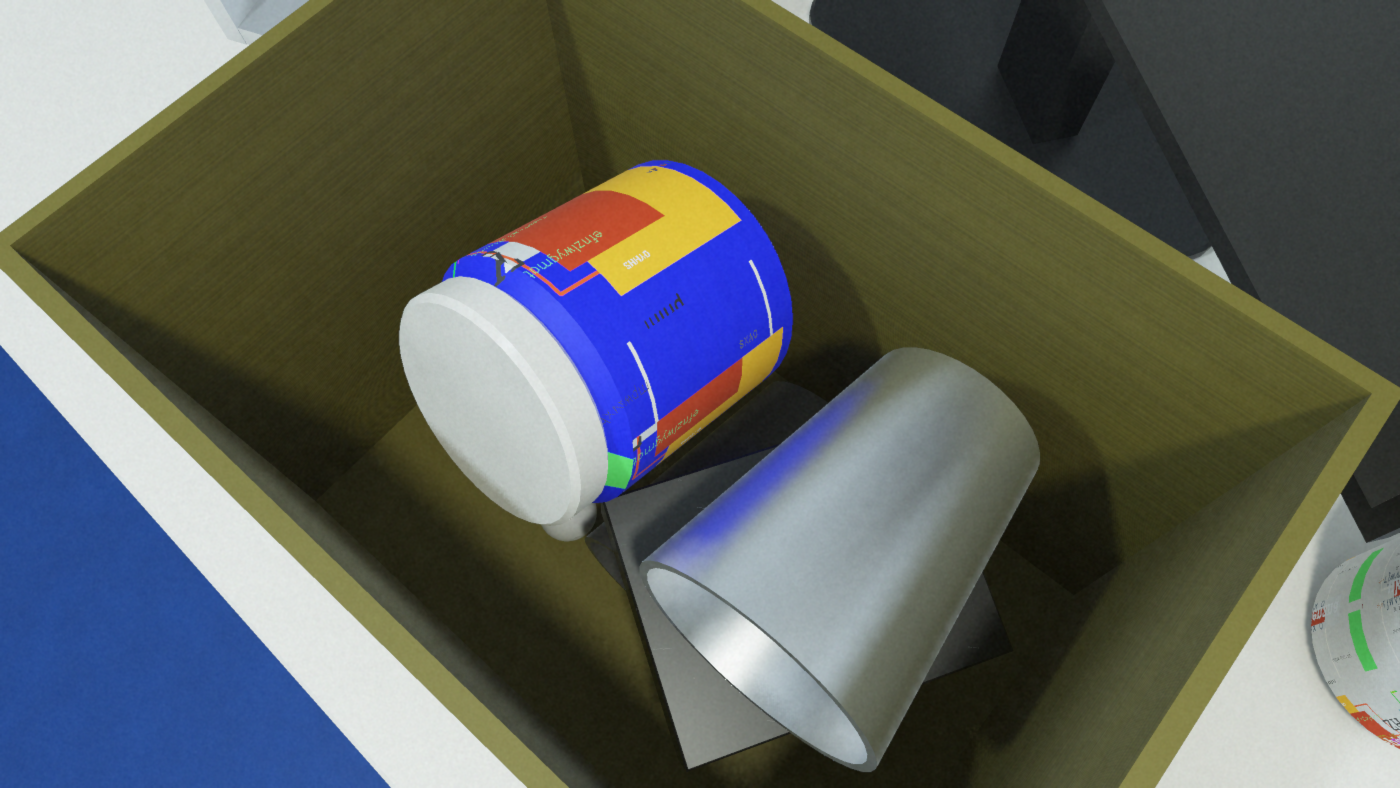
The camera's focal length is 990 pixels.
Question: farther from camera: the cup seen at (851, 550) than the point at (904, 765)?
Answer: Nope.

Question: Distance of the jar seen at (597, 339) from the lens?
Answer: 0.276 m.

Question: Give me the range from the camera to the point at (968, 623).
Answer: 0.324 m.

Question: More than 0.6 m between the camera and the point at (447, 496)?
Answer: Nope.

Question: In terms of depth, which comes first from the camera: the point at (1045, 70) or the point at (610, 453)?
Answer: The point at (610, 453).

Question: Kindly provide the distance between the cup seen at (851, 550) and the jar seen at (597, 339).
Answer: 0.090 m.

Question: The point at (904, 765) is how far from the point at (610, 453)?
Answer: 0.211 m.

